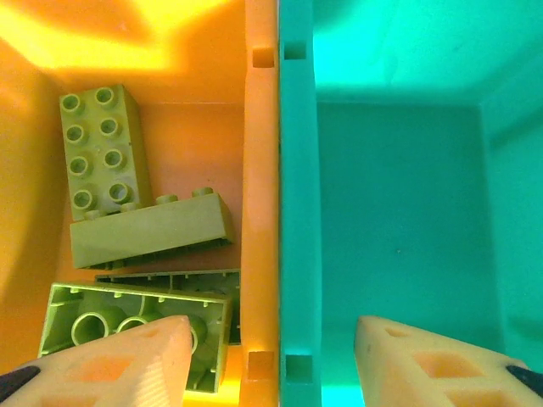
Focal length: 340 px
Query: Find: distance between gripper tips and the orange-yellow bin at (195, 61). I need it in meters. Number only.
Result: 0.116
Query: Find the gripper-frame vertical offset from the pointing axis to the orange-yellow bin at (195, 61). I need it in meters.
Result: up by 0.067
